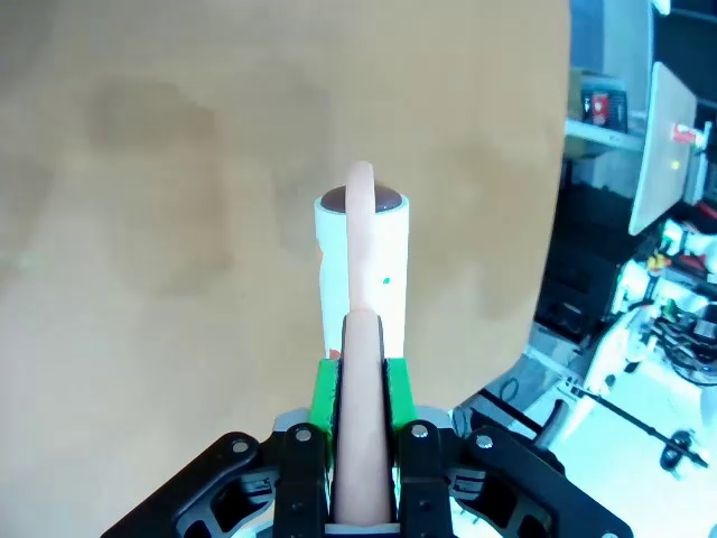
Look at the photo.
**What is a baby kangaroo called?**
A baby kangaroo is called a joey.

**I want to know how far the spot at 447,307 is from the camera. (in millimeters)**
450 millimetres.

**Estimate the camera's range to the spot at 223,161. (in millimeters)**
237 millimetres.

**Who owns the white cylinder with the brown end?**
I can't tell who owns it from the photo.

**How far does the camera sit from the spot at 515,133 (millimeters)?**
413 millimetres.

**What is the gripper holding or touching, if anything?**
It seems to be a white cylinder

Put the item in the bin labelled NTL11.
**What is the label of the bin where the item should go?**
The item should go in the bin labelled NTL11.

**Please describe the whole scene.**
A gripper with black arms and green parts reaches over a wide tan surface, with a white, brown-ended cylinder at its tip. To the right, beyond the edge of the surface, is a cluttered, brightly lit area with cables, shelving and assorted items.

